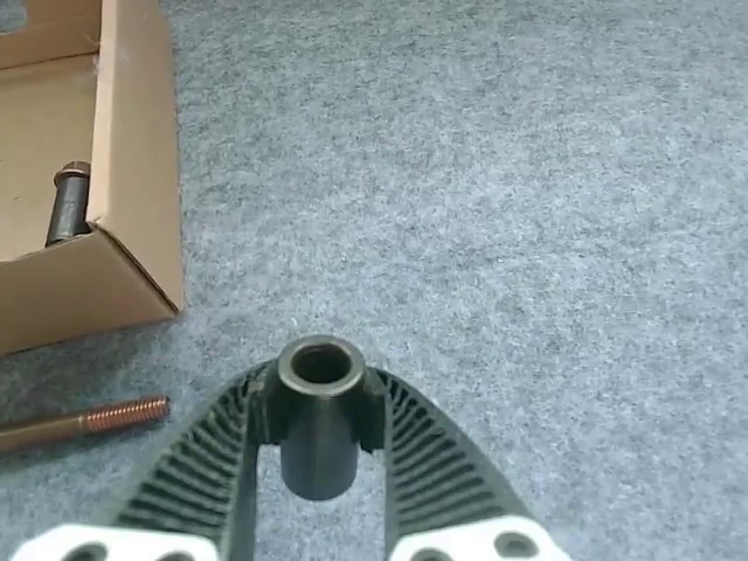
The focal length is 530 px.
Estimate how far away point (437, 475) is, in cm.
9.0
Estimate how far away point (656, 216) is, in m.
0.215
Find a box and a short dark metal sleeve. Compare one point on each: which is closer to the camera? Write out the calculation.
Box: at (87, 73), depth ≈ 29.1 cm
Short dark metal sleeve: at (320, 367), depth ≈ 11.9 cm
Comparison: 11.9 < 29.1
Closer to the camera: short dark metal sleeve
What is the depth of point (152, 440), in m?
0.189
